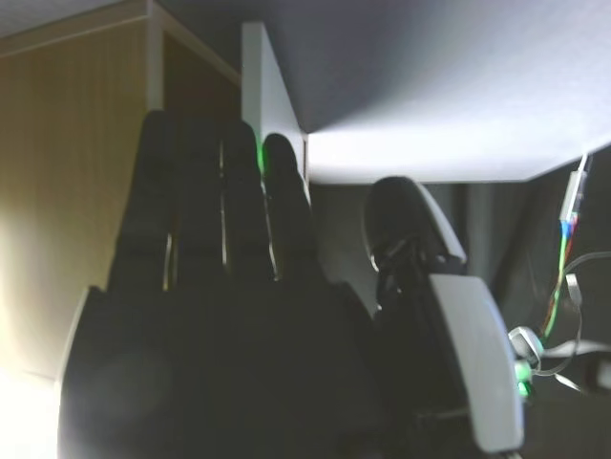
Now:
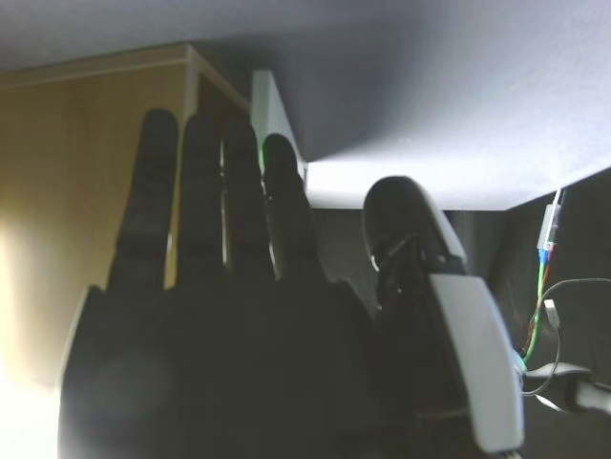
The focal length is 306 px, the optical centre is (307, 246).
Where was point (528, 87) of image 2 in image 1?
[550, 28]
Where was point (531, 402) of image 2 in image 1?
[549, 382]
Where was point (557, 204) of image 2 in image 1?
[582, 171]
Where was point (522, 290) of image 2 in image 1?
[543, 264]
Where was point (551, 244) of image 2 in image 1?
[575, 215]
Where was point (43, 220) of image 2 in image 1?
[19, 205]
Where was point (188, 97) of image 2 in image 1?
[153, 59]
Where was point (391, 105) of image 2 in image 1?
[391, 60]
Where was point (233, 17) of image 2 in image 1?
out of view
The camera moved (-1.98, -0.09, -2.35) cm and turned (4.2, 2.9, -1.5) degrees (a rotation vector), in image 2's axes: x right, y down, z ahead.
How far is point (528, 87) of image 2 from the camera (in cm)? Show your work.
Match in image 1: (550, 28)
Lens distortion: too large to triangulate
Depth by eye ≈ 24.2 cm
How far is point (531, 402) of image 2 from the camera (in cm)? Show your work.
Match in image 1: (549, 382)
Lens distortion: too large to triangulate
Depth by eye ≈ 83.4 cm
